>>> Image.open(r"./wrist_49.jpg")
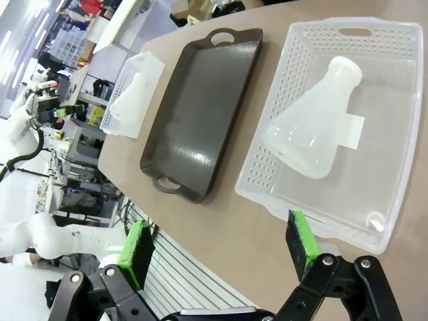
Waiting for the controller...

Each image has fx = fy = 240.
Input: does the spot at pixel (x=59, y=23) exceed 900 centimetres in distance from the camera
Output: nope
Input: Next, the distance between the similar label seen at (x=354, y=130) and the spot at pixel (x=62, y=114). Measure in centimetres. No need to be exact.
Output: 79 centimetres
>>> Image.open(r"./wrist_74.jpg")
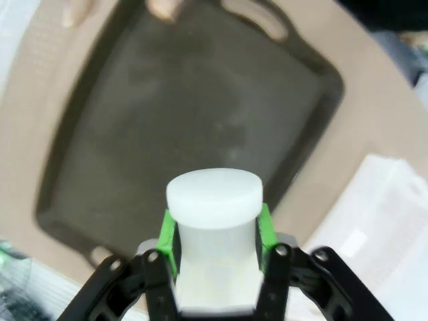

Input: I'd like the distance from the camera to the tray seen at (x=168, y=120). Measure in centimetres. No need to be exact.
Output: 28 centimetres
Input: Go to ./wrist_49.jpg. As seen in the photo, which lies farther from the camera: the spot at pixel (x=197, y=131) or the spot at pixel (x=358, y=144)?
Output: the spot at pixel (x=197, y=131)
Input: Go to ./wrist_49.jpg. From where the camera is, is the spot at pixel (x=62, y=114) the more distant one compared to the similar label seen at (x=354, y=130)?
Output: yep
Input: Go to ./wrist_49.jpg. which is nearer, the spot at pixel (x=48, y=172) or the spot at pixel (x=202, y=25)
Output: the spot at pixel (x=202, y=25)
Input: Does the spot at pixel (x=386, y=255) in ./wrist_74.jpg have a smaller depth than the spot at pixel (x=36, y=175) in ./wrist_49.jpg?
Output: yep
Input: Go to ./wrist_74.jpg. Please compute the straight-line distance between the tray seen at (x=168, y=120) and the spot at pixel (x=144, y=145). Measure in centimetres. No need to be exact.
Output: 4 centimetres
